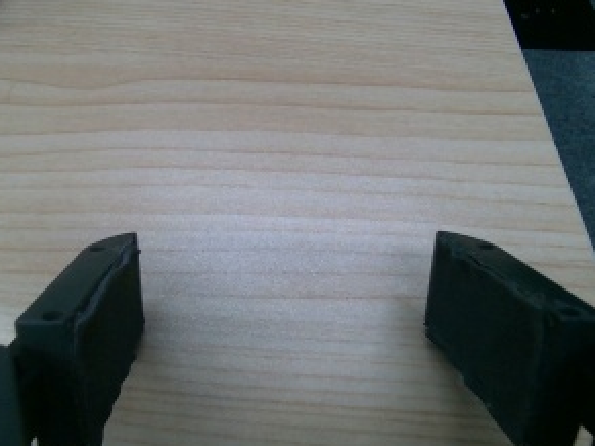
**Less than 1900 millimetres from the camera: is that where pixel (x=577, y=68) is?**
yes

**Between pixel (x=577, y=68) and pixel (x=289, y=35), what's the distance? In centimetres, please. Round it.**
133 centimetres

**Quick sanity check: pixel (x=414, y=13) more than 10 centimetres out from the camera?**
yes

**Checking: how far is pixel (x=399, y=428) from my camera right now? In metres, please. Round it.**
0.10 metres

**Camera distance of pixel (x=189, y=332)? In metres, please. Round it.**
0.10 metres

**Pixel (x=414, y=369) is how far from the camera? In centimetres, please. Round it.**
10 centimetres

